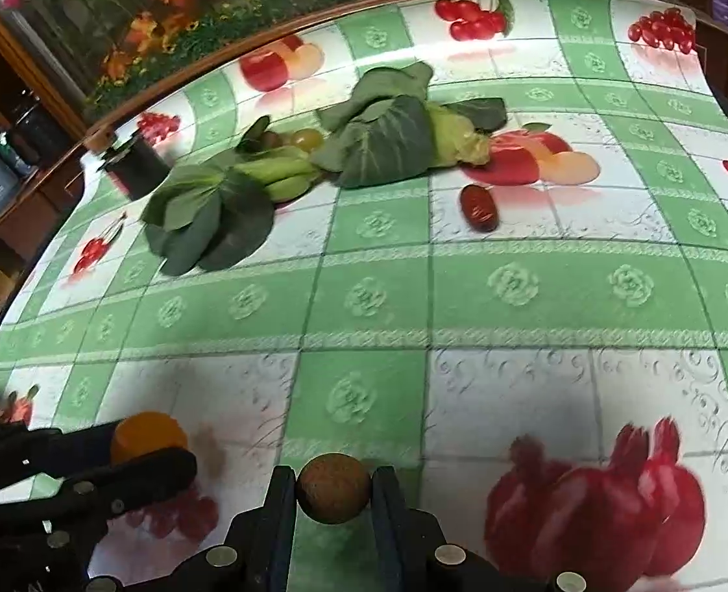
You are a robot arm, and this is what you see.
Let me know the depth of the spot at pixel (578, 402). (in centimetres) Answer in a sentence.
Seen from the camera, the spot at pixel (578, 402) lies at a depth of 13.3cm.
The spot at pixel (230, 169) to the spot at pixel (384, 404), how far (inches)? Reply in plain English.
Straight-line distance, the spot at pixel (230, 169) to the spot at pixel (384, 404): 7.0in.
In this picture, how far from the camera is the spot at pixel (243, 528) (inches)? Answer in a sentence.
In camera coordinates, the spot at pixel (243, 528) has a depth of 3.1in.
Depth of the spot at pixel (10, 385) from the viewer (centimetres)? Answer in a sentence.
The spot at pixel (10, 385) appears at a camera distance of 26.3cm.
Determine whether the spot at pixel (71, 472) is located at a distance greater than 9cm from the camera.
Yes.
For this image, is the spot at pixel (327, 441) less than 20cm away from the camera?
Yes.
